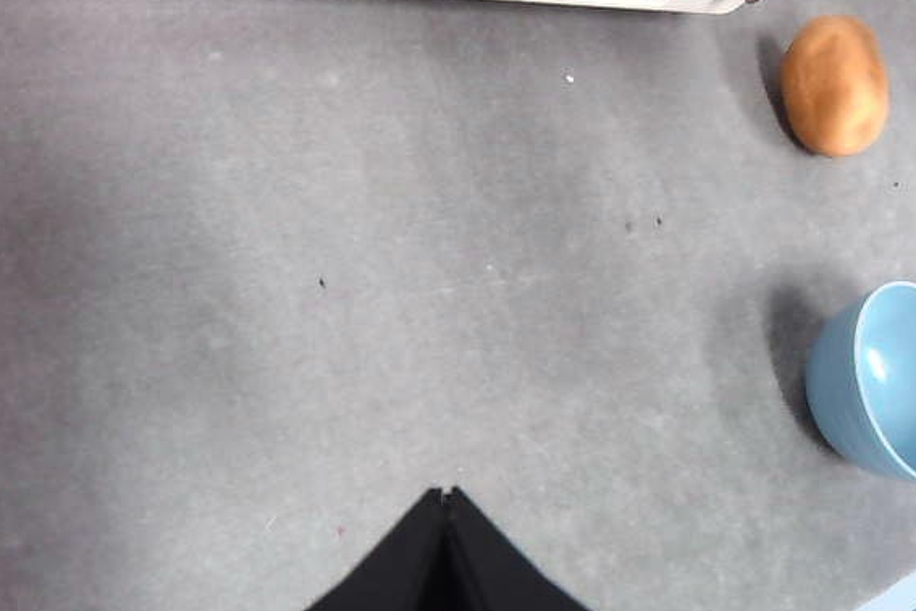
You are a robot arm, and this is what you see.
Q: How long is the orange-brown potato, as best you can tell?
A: 9.2cm
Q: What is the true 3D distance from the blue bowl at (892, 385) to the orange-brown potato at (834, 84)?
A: 19.7cm
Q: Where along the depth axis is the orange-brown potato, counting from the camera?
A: 47.4cm
